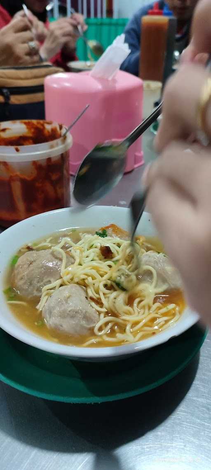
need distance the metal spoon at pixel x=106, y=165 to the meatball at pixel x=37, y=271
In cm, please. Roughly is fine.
12 cm.
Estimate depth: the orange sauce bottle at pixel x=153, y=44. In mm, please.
992 mm.
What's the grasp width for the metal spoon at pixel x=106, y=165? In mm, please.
35 mm.
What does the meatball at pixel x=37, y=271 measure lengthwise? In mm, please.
59 mm.
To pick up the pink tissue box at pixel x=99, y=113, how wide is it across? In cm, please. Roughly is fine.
15 cm.
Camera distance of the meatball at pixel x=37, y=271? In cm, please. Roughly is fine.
50 cm.
